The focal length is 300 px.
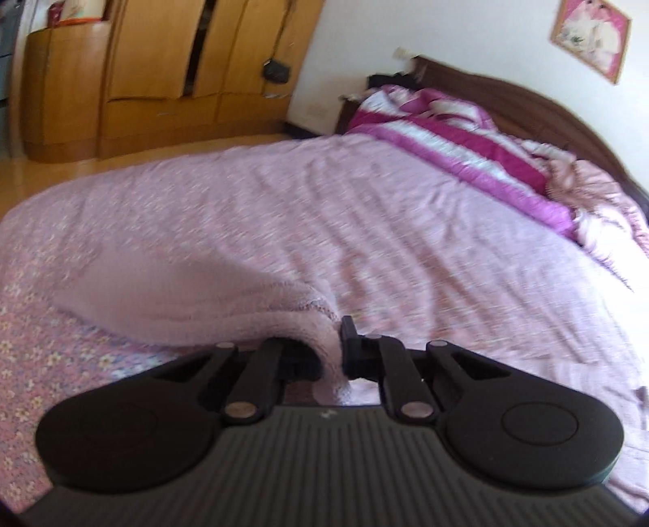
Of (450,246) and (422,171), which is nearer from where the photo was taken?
(450,246)

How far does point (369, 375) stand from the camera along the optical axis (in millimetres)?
95

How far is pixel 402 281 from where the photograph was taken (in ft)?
1.064

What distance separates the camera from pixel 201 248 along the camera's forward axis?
259 millimetres

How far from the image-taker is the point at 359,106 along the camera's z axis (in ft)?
5.568

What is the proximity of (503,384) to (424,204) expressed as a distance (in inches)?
23.43

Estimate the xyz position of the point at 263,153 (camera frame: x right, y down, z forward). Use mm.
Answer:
(-134, -194, 579)

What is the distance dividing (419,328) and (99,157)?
1701mm

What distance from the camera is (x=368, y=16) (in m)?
1.791

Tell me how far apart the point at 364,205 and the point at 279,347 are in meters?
0.414

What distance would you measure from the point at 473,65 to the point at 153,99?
79.21 inches

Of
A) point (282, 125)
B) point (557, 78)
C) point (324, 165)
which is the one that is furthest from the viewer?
point (282, 125)

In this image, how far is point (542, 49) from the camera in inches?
51.22

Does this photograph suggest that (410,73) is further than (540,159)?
Yes

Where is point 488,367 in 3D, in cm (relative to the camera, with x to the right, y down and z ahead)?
(4.5, 3.4, 7.3)

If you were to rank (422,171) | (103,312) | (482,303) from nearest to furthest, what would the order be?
(103,312) < (482,303) < (422,171)

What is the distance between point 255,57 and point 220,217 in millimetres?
1957

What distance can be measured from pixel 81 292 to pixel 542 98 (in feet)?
7.330

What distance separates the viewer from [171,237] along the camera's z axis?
0.847ft

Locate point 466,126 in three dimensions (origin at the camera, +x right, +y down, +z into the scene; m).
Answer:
(0.759, -0.679, 1.443)

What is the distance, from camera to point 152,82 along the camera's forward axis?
1.153 metres

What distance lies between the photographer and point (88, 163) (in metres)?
1.155

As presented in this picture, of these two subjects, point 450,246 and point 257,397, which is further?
point 450,246
